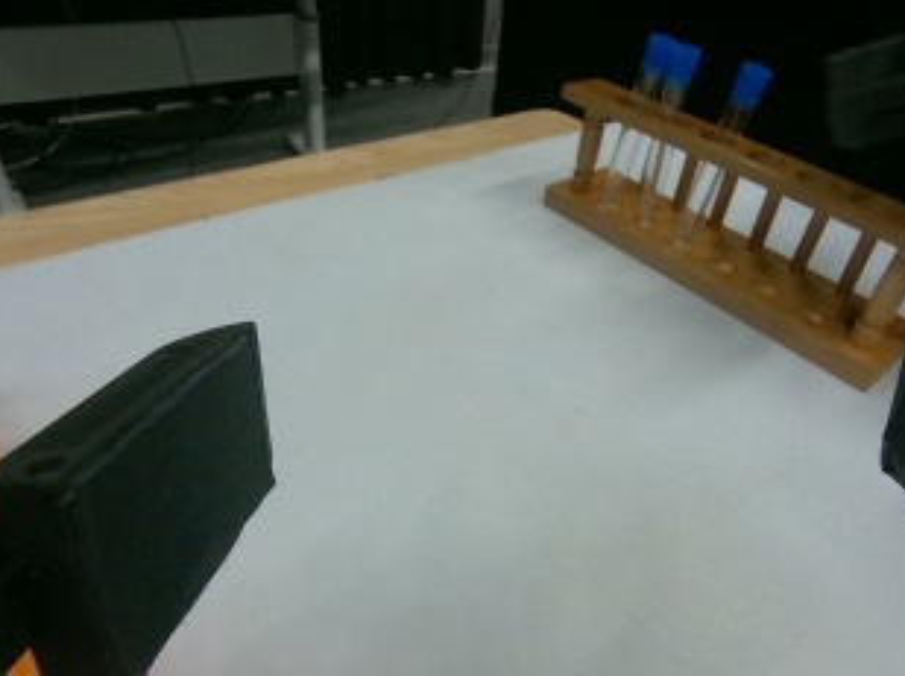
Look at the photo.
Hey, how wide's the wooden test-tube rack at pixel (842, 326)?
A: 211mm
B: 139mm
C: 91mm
C
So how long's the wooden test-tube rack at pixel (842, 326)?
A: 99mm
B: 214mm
B
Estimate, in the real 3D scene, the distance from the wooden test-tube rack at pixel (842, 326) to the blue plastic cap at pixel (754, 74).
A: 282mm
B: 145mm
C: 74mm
B
